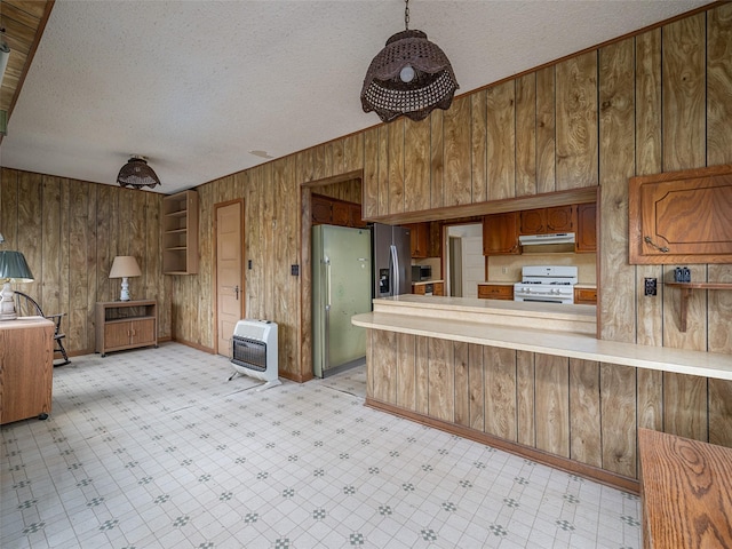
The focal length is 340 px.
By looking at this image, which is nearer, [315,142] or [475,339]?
[475,339]

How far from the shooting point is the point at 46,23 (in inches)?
68.9

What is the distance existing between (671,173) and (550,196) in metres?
0.59

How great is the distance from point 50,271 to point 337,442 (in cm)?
477

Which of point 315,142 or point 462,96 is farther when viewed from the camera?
point 315,142

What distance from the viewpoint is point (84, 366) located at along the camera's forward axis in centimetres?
444

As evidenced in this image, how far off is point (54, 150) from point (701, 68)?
5.36 meters

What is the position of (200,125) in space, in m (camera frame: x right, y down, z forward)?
(-1.45, -1.31, 2.99)

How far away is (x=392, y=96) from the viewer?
5.43 ft

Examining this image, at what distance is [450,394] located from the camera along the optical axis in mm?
2684

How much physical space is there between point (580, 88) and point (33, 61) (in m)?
3.32

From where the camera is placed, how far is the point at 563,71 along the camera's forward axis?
212 cm

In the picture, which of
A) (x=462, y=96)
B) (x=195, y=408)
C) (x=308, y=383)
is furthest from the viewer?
(x=308, y=383)

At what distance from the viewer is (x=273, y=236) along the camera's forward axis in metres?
4.09

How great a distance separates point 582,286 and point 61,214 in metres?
7.13

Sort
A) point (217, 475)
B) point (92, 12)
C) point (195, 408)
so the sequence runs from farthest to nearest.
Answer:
1. point (195, 408)
2. point (217, 475)
3. point (92, 12)

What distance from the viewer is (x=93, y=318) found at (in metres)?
5.03

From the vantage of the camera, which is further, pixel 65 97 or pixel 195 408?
pixel 195 408

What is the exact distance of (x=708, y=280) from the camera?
1729 millimetres

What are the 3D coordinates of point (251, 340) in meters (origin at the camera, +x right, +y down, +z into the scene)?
(-1.27, 0.73, 3.76)

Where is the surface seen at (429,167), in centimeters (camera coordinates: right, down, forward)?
(50, -85, 270)

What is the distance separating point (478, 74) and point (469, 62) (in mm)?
171

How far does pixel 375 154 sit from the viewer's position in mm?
3055
